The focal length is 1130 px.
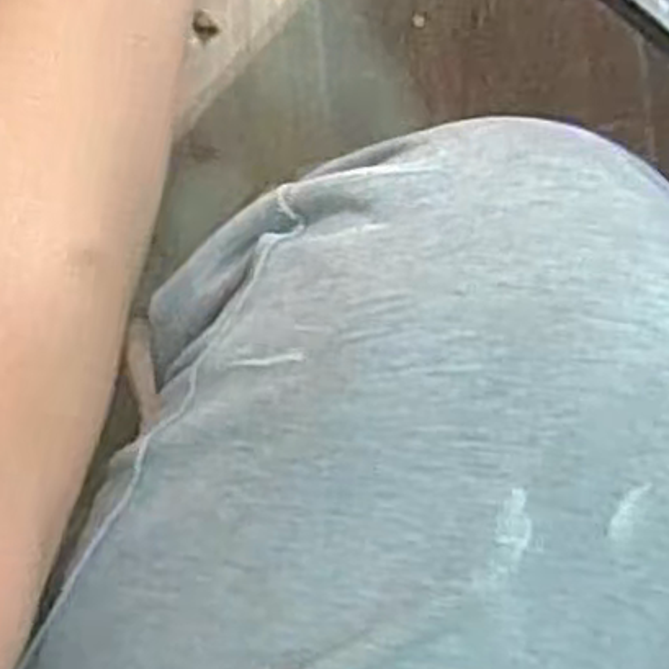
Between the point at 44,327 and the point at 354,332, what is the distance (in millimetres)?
70

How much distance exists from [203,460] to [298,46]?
1.678 ft

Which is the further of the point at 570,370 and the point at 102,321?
the point at 102,321

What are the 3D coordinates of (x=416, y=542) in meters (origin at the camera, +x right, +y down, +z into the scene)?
(0.016, 0.040, 0.230)

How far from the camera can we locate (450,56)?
2.355ft

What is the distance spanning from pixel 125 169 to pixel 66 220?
0.03 meters

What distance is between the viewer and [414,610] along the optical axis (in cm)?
23.2

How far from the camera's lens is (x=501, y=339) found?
225 mm

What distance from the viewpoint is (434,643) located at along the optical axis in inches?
9.20

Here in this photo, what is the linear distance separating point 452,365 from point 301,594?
5.8 cm

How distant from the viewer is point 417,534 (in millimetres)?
230

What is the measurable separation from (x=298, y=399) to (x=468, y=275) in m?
0.04

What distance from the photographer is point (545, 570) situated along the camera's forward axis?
0.23 meters

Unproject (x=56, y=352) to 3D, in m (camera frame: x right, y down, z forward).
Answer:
(-0.063, 0.004, 0.252)

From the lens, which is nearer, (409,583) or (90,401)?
(409,583)

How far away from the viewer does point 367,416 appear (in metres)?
0.23

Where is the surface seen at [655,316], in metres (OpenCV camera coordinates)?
(0.062, -0.004, 0.226)

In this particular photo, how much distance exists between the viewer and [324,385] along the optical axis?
0.24m

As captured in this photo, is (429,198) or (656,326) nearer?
(656,326)

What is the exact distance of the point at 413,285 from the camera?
235 mm

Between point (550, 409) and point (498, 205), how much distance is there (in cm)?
4.6
